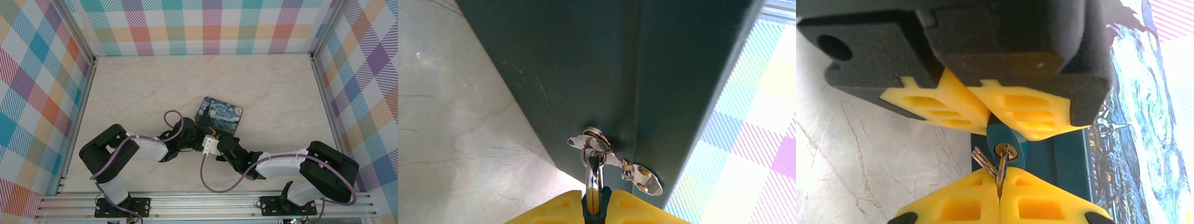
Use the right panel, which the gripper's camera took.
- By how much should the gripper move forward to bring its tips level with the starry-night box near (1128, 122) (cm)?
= 4.1
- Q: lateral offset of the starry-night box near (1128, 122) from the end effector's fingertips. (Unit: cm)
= 6.4 to the right
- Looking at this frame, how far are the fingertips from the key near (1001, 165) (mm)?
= 12
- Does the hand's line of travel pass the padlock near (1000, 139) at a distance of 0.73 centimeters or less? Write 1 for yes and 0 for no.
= 0
